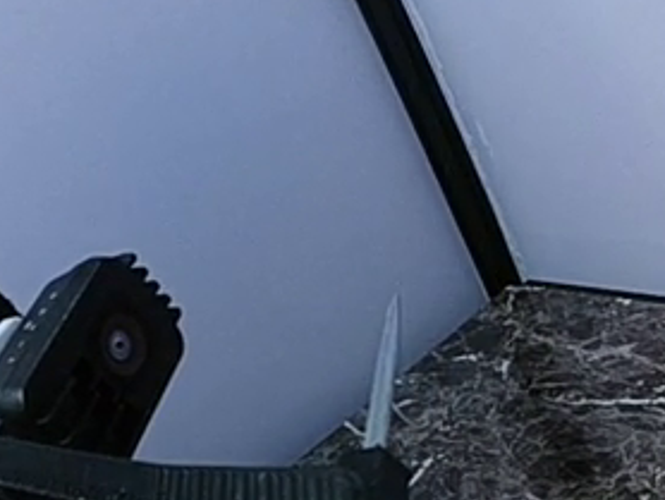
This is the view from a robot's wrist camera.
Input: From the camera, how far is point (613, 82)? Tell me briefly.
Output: Roughly 24.5 in from the viewpoint.
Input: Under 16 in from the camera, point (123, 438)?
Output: yes
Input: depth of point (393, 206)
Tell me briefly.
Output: I'd estimate 32.0 in.
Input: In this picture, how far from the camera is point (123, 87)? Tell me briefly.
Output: 26.2 in, roughly.
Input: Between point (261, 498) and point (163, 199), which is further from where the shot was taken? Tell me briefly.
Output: Point (163, 199), I'd say.
